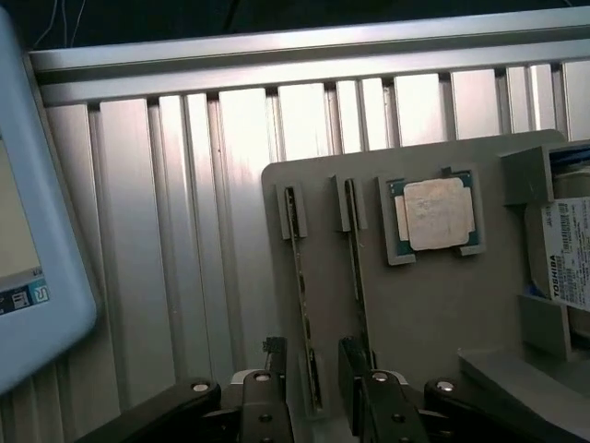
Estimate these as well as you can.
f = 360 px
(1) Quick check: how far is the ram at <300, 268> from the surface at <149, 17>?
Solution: 115.2 cm
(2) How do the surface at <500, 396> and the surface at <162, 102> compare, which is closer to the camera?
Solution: The surface at <500, 396>
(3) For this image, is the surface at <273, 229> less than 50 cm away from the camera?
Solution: Yes
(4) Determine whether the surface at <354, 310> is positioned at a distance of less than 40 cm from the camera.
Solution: Yes
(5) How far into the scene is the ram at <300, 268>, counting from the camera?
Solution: 23.3 cm
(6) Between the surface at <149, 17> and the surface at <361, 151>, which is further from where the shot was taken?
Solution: The surface at <149, 17>
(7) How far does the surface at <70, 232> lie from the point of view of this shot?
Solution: 21.1 cm
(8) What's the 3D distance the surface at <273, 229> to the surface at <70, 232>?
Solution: 12.1 cm
